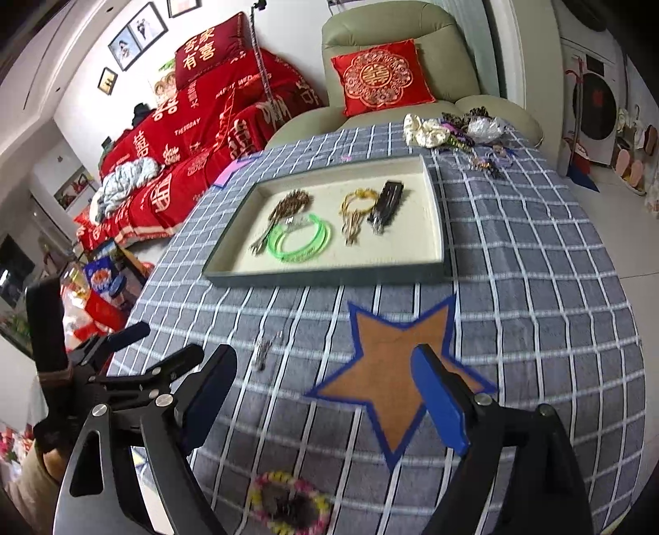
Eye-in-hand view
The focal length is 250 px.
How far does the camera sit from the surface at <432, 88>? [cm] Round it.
80 centimeters
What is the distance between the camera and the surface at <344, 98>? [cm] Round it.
97 centimeters
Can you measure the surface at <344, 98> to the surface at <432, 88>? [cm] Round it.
42 centimeters
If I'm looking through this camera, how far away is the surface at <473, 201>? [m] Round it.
0.28 meters
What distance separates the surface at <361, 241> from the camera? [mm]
292 millimeters
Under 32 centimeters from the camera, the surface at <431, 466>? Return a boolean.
true
